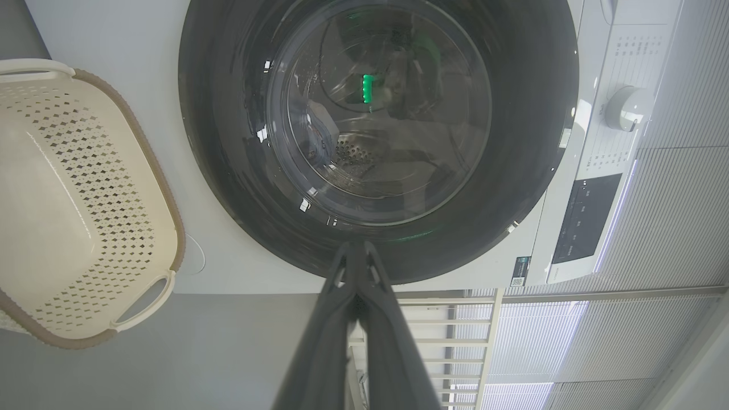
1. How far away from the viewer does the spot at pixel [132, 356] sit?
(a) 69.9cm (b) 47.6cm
b
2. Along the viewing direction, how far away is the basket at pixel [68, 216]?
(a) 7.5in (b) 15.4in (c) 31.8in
b
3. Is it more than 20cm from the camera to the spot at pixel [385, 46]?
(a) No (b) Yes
b
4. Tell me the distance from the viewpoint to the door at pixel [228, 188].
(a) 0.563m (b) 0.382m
b
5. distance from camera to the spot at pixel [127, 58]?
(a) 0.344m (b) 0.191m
a
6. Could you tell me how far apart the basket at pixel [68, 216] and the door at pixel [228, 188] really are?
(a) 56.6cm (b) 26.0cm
b
